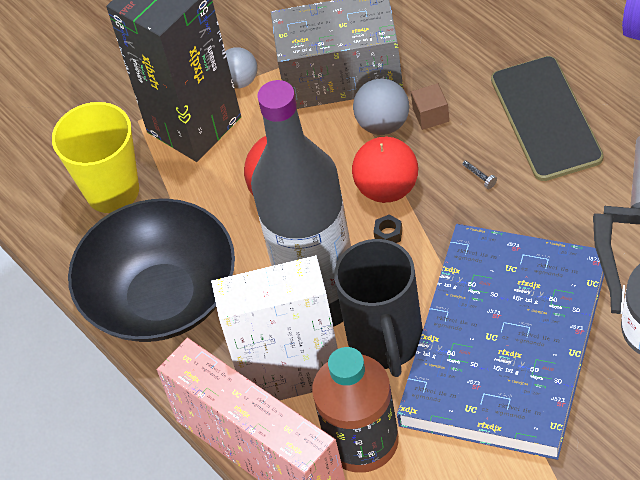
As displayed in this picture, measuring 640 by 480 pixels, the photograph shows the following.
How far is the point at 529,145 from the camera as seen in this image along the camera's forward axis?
5.580ft

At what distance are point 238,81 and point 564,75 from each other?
0.335 metres

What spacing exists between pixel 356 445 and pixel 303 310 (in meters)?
0.127

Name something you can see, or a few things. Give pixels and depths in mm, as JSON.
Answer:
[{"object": "ball", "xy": [381, 106], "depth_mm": 1697}]

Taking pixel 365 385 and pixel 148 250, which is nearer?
pixel 365 385

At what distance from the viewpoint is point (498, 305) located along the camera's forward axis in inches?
62.18

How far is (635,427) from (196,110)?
532 millimetres

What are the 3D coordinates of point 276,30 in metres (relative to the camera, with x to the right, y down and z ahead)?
(-0.044, -0.212, 1.735)

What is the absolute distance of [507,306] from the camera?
1578 millimetres

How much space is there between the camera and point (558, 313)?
1567 millimetres

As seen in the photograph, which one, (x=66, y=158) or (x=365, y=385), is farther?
(x=66, y=158)

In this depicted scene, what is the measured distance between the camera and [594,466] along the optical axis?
4.922 feet

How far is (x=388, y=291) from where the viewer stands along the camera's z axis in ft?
5.246

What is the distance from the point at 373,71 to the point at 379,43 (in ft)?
0.133

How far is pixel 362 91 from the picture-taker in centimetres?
171.0

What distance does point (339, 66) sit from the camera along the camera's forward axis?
68.01 inches

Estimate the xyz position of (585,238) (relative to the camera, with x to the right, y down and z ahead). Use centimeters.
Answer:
(25.4, -0.1, 163.9)

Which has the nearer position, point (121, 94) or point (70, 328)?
point (121, 94)
